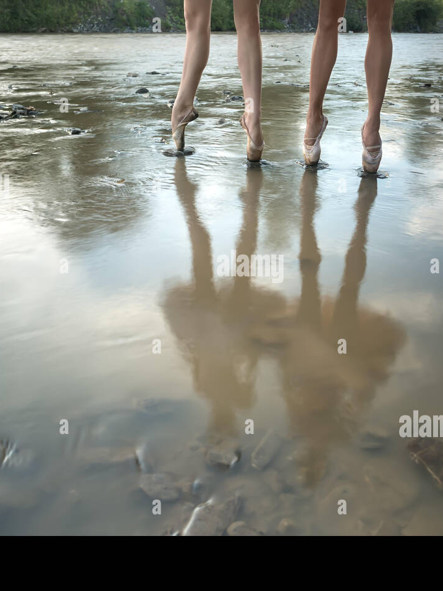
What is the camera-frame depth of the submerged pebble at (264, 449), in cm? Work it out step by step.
Opposite edges: (277, 433), (253, 467)
True size across the view ≈ 9.1 cm
Apparent size = √((277 − 253)² + (467 − 433)²) = 42 px
Focal length ≈ 530 px
Distance = focal length × true size / apparent size = 530 × 9.1 / 42 = 114.8 cm
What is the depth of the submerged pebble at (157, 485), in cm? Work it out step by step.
Opposite edges: (138, 483), (182, 490)
True size across the view ≈ 8.8 cm
Apparent size = √((182 − 138)² + (490 − 483)²) = 45 px
Distance = focal length × true size / apparent size = 530 × 8.8 / 45 = 103.6 cm
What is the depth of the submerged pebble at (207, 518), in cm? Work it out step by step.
Opposite edges: (180, 534), (241, 499)
True size across the view ≈ 13.4 cm
Apparent size = √((241 − 180)² + (534 − 499)²) = 70 px
Distance = focal length × true size / apparent size = 530 × 13.4 / 70 = 101.5 cm
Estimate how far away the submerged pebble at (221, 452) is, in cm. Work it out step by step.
Opposite edges: (205, 454), (240, 454)
True size across the view ≈ 7.5 cm
Apparent size = 240 − 205 = 35 px
Distance = focal length × true size / apparent size = 530 × 7.5 / 35 = 113.6 cm
